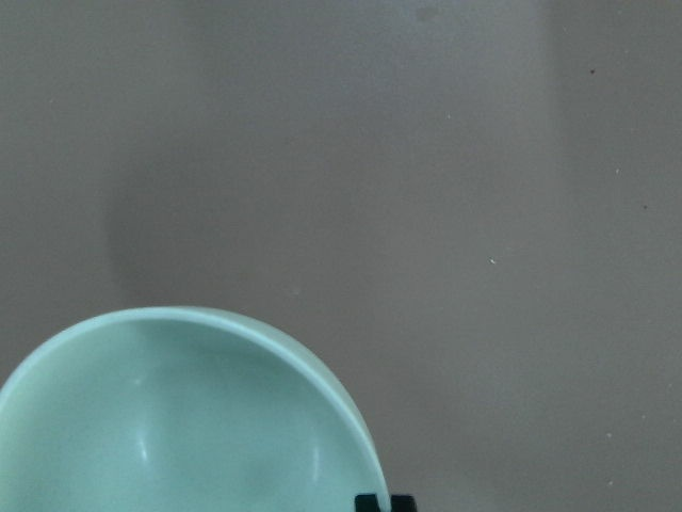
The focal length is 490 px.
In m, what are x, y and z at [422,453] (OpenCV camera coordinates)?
(0.051, 0.128, 0.316)

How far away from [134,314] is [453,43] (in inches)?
9.19

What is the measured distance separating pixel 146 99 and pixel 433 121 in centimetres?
18.1

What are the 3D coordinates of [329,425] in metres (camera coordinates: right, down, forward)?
(-0.005, 0.071, 0.204)

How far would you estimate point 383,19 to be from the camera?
0.297 meters

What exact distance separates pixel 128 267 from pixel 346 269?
0.471ft

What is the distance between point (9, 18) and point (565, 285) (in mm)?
392

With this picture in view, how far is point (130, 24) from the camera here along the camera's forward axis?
31.0 centimetres

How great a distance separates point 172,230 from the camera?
1.046 feet

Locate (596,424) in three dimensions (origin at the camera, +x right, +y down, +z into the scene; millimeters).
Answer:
(157, 105, 305)

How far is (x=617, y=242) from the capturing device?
295 mm

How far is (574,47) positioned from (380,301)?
0.189m

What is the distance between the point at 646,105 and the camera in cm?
28.8

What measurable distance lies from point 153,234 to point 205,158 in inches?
2.35

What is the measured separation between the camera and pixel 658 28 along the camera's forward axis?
28.4 centimetres

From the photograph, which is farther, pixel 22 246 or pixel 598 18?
pixel 22 246

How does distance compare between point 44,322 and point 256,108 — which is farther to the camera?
point 44,322

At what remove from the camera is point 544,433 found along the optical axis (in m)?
0.308

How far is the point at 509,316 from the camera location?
0.304 meters

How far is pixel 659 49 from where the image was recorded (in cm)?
28.4
